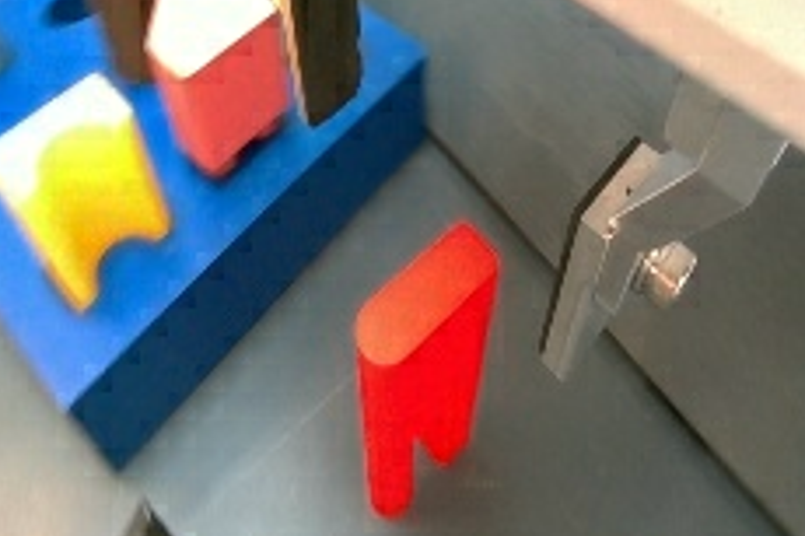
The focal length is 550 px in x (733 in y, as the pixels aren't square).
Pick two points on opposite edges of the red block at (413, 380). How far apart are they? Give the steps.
Physical size ≈ 10.4 cm
Opposite edges: (389, 516), (438, 240)
Apparent size = √((438 - 389)² + (516 - 240)²) = 280 px
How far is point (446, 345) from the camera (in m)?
0.18
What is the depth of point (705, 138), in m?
0.09
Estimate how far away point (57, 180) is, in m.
0.21
